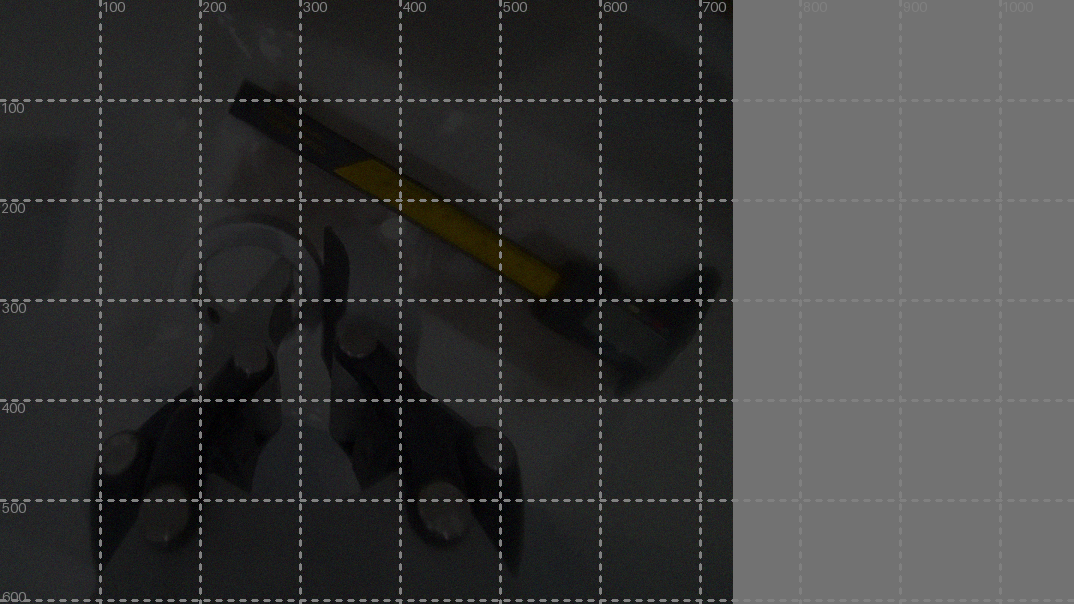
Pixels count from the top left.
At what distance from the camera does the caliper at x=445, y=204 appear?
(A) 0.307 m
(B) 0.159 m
B
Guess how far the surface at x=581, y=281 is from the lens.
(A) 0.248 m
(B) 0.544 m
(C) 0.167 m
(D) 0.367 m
C
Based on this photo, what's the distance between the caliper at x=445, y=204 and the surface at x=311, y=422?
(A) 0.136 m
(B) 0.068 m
A
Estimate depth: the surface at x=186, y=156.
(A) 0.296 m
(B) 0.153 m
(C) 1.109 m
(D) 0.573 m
B
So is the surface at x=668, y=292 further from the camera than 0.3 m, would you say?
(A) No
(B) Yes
A
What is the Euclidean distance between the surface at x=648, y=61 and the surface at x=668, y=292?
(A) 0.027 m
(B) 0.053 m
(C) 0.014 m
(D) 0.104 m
D
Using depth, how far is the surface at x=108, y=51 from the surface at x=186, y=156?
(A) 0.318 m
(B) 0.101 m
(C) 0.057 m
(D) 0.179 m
C
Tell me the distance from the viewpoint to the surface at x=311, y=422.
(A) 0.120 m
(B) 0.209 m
B
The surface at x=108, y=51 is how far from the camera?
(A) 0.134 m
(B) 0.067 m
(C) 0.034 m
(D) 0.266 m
A
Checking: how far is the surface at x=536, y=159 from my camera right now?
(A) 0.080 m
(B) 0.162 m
B
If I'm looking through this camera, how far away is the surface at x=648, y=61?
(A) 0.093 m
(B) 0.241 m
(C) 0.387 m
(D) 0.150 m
D
